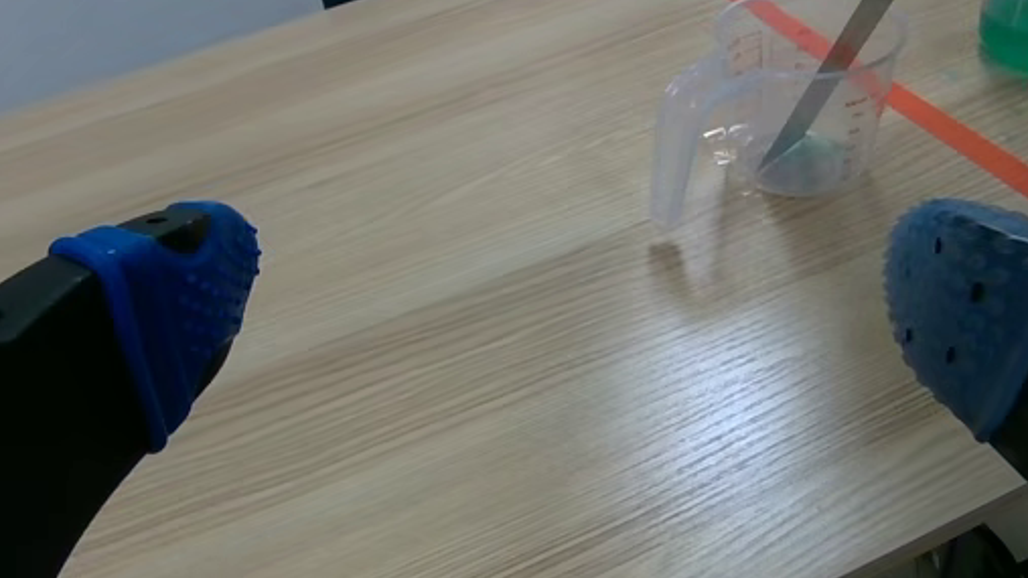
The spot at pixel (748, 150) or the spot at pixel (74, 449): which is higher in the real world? The spot at pixel (74, 449) is higher.
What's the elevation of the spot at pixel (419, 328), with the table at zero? It's 0.0 centimetres up.
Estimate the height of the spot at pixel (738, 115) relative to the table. It's 5.6 centimetres up.
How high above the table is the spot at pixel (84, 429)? It's 23.4 centimetres up.
